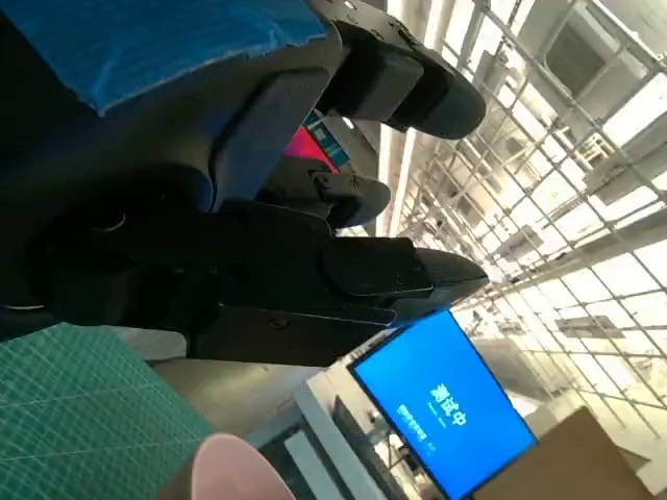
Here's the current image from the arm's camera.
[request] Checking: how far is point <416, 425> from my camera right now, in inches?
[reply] 46.4 inches
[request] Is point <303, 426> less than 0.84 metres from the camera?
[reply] no
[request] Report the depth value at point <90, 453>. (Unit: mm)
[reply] 325 millimetres
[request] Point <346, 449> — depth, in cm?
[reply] 101.3 centimetres
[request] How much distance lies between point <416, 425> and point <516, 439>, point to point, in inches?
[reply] 12.3 inches
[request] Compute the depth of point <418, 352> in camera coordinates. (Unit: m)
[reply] 1.199 metres
